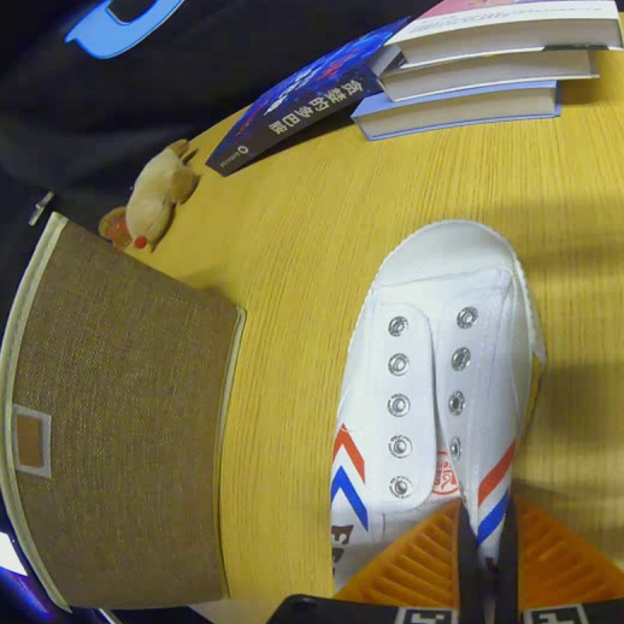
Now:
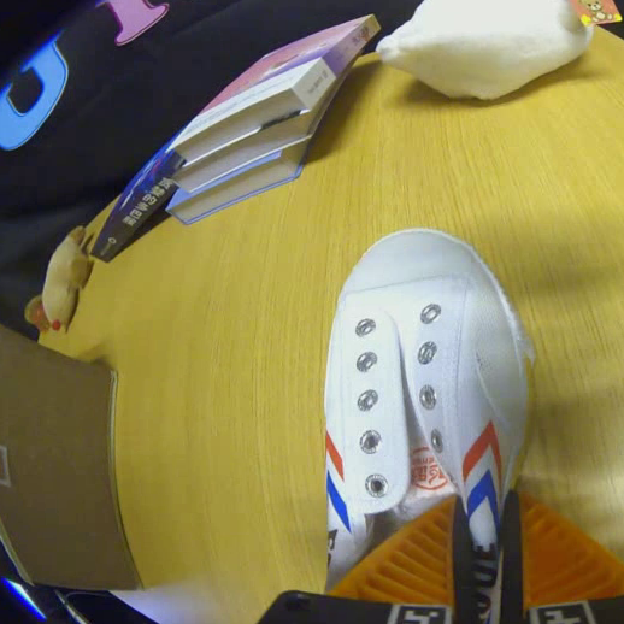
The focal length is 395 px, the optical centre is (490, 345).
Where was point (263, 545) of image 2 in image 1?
hidden
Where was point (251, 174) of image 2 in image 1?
[493, 97]
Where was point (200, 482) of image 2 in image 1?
hidden
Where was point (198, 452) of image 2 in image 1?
hidden
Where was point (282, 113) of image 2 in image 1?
[580, 40]
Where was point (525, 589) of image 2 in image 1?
on the gripper
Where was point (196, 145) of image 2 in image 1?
[430, 46]
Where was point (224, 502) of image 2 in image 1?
hidden
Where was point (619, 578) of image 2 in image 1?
on the gripper
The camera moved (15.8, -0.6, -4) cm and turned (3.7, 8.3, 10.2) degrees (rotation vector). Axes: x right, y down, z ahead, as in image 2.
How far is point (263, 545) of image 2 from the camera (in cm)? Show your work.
Match in image 1: hidden, so can't triangulate
Depth by eye ≈ 17.9 cm
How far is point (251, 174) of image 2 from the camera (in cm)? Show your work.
Match in image 1: (493, 97)
Lens distortion: too large to triangulate
Depth by eye ≈ 28.3 cm
